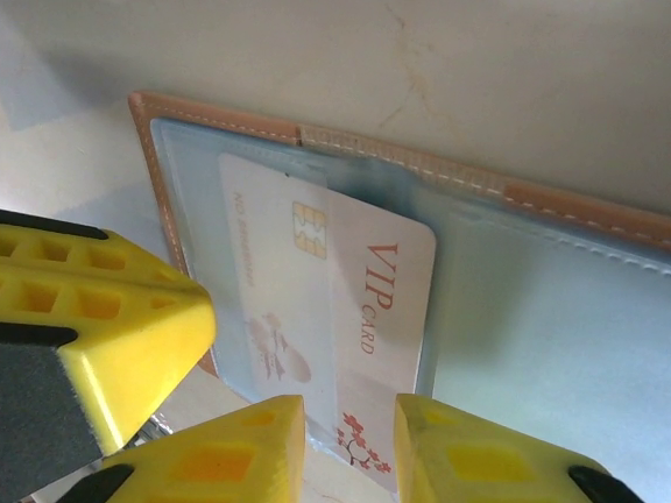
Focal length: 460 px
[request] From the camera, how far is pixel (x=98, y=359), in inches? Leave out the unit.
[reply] 3.8
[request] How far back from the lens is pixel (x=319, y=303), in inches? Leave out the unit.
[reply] 4.5
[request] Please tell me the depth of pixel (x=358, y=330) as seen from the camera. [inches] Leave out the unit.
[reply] 4.3
